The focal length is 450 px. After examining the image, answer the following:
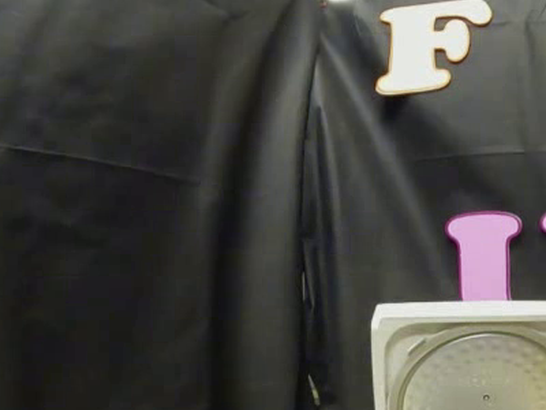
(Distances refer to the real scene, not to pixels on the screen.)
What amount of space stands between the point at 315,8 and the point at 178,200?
76.8 cm

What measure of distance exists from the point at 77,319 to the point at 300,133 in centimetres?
63.3

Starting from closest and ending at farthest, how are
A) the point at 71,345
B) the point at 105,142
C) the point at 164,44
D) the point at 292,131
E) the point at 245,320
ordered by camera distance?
the point at 71,345
the point at 105,142
the point at 164,44
the point at 245,320
the point at 292,131

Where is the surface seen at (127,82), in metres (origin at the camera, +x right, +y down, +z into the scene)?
(-0.220, -0.206, 0.594)

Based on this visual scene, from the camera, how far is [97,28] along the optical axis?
0.540m

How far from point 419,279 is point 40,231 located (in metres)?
0.696

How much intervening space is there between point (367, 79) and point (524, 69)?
1.185 feet

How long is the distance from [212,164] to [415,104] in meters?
0.477

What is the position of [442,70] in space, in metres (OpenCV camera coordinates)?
(0.352, -0.361, 0.898)

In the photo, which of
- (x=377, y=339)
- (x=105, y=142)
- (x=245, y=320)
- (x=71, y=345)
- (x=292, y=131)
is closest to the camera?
(x=377, y=339)

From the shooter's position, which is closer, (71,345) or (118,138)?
(71,345)

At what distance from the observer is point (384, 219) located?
891 mm

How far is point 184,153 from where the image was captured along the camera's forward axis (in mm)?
694

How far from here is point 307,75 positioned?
0.989m

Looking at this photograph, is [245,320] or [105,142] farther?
[245,320]

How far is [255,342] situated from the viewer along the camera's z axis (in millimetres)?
750

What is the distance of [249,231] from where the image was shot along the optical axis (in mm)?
819

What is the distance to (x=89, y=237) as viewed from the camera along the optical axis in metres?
0.529

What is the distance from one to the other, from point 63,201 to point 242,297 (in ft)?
1.285

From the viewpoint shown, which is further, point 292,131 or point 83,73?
point 292,131

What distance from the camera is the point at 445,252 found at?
0.809m

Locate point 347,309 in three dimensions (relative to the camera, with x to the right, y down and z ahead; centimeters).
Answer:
(14.7, 23.8, 84.8)

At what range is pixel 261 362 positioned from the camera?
74.2cm
